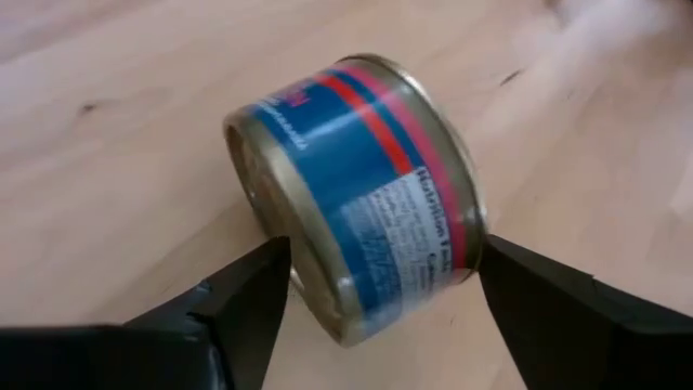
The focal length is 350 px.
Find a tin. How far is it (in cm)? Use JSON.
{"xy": [350, 156], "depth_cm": 8.1}
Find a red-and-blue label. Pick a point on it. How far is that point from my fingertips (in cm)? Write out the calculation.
Where the fingertips would meet: at (380, 255), depth ~ 10.9 cm
Red-and-blue label: at (344, 128), depth ~ 8.2 cm
Ahead = object depth - fingertip depth = 8.2 - 10.9 = -2.7 cm
Right of the fingertips ~ -1.1 cm
Down from the fingertips ~ -3.4 cm
Straight-line distance = sqrt(ahead**2 + right**2 + down**2) = sqrt((-2.7)**2 + (-1.1)**2 + (-3.4)**2) = 4.5 cm
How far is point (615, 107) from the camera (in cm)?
27.2
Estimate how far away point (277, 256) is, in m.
0.10
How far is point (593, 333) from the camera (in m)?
0.06
